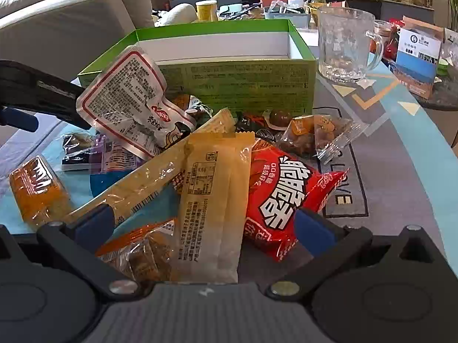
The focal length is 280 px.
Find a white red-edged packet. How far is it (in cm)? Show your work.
Pixel: (127, 92)
Edges: (107, 136), (166, 83)
Span in the image = √((166 - 107)² + (136 - 83)²) = 79 px
Actual span ≈ 6.3 cm
Distance from the camera = focal length · actual span / span in the image = 280 · 6.3 / 79 = 22.3 cm
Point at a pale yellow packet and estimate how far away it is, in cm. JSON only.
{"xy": [213, 192], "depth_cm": 17.8}
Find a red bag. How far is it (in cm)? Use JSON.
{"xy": [283, 192], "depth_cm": 17.7}
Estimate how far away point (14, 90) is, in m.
0.161
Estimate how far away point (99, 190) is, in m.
0.217
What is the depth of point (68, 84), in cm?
18.7
